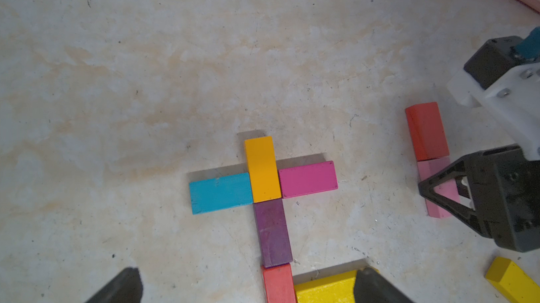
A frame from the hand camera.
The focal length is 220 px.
left-right and up-down from the gripper axis to the red block seen at (278, 279) (centimeters; count right and down as positive) ... 3.7, 11.4
the purple block seen at (268, 210) forward separation from the jaw tips along the tool axis (centimeters) ... 10.7
side shift to align with the yellow block seen at (259, 147) (centimeters; positive means right) ... 1.9
the teal block seen at (223, 192) distance from fingertips (centimeters) ... 12.2
the yellow block seen at (259, 147) forward offset from the jaw tips along the tool axis (centimeters) ... 13.8
the red block seen at (278, 279) ahead of fingertips along the gripper's pointing direction (centimeters) ... 7.3
